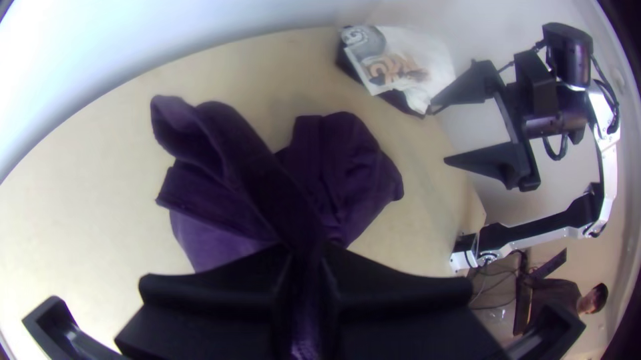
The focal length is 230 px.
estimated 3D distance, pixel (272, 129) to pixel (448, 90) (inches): 10.2
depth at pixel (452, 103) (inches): 8.9
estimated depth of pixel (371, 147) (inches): 13.7
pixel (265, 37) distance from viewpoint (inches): 16.3
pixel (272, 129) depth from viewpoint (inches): 13.9
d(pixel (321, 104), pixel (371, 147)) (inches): 5.3
